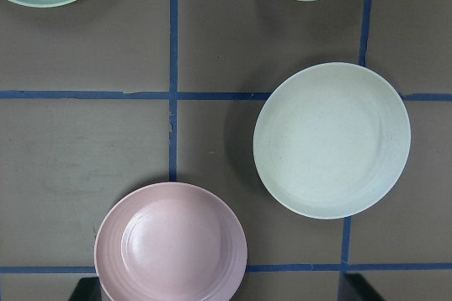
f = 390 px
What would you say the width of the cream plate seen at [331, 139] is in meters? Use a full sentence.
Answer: The cream plate seen at [331, 139] is roughly 0.199 meters across.
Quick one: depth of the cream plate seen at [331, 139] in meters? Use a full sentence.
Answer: The cream plate seen at [331, 139] is at a depth of 0.513 meters.
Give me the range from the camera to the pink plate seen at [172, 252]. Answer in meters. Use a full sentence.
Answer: The pink plate seen at [172, 252] has a depth from the camera of 0.538 meters.
